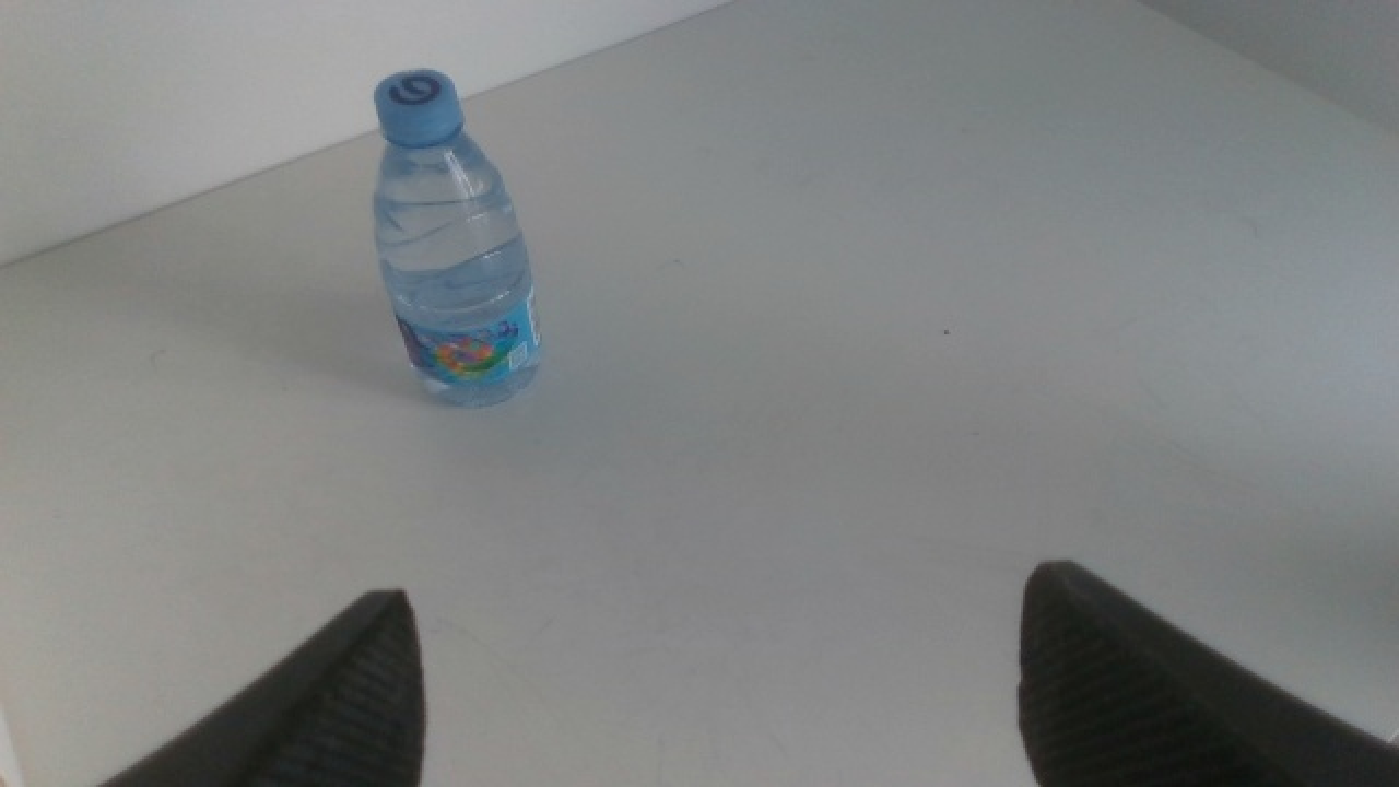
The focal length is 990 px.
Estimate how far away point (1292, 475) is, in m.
0.46
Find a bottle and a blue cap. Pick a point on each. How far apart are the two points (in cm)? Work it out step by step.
Bottle: at (453, 259), depth ≈ 41.1 cm
Blue cap: at (416, 97), depth ≈ 38.2 cm
Gap across the image ≈ 5.9 cm
Depth gap = 41.1 - 38.2 = 2.9 cm
Distance = √(gap across the image² + depth gap²) = √(5.9² + 2.9²) = 6.6 cm
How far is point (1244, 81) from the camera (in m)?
0.70
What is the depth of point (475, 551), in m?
0.43
